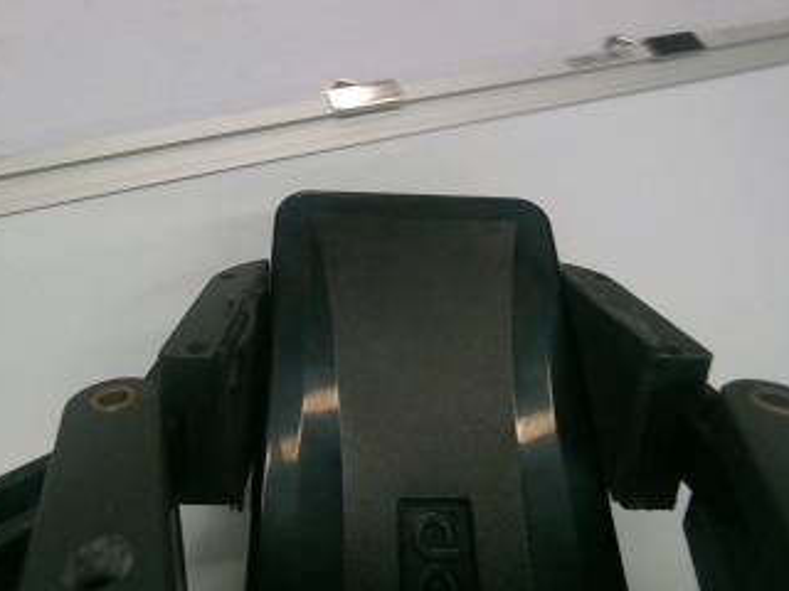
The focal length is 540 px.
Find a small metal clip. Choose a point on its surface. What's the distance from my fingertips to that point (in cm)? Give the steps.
Where the fingertips would meet: pixel (398, 305), depth ≈ 11.2 cm
Small metal clip: pixel (356, 97), depth ≈ 14.4 cm
Forward = object depth - fingertip depth = 14.4 - 11.2 = 3.2 cm
Right of the fingertips ≈ -0.8 cm
Down from the fingertips ≈ -5.5 cm
Straight-line distance = √(forward² + right² + down²) = √(3.2² + (-0.8)² + (-5.5)²) = 6.4 cm
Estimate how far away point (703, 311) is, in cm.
13.1
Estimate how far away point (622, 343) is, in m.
0.07
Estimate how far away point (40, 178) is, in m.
0.13
